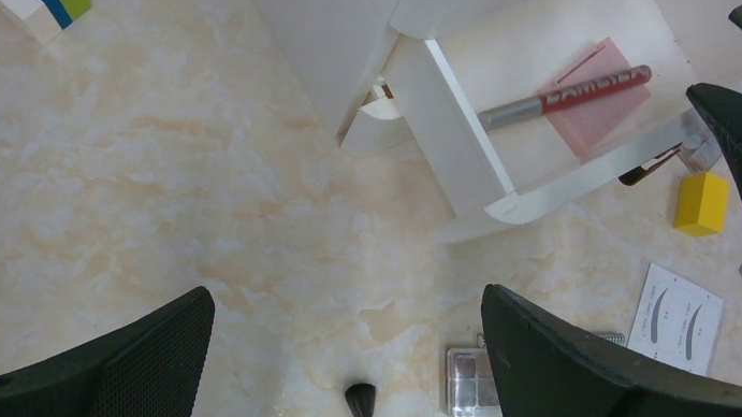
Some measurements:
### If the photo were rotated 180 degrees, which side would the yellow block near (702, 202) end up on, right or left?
Left

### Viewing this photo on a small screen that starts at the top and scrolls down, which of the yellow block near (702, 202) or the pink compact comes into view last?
The yellow block

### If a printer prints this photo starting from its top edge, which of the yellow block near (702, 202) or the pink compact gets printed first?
The pink compact

